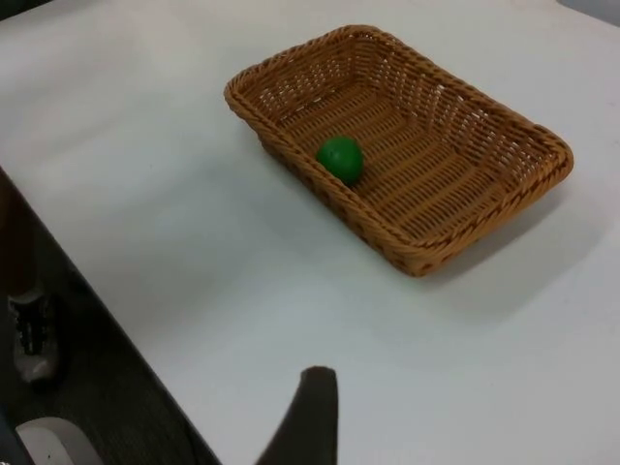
(1) Looking at this photo, is the spot at (337, 254) or the spot at (51, 281) farther from where the picture was taken?
Solution: The spot at (51, 281)
(2) what is distance of the spot at (407, 80) to the camera
Roughly is fine.
Solution: Approximately 605 millimeters
(3) Does the spot at (349, 267) fall at a range of less than 1100 millimeters from the camera? Reply YES or NO.
Solution: YES
(4) Estimate how far from the lens the spot at (319, 399) is. Roughly is fine.
Solution: Approximately 100 millimeters
(5) What depth would a depth sensor at the camera report for the spot at (141, 193)? Roughly is fine.
Solution: Approximately 578 millimeters
(6) Is the gap between the camera and the spot at (542, 134) smaller than 220 millimeters? Reply YES or NO.
Solution: NO
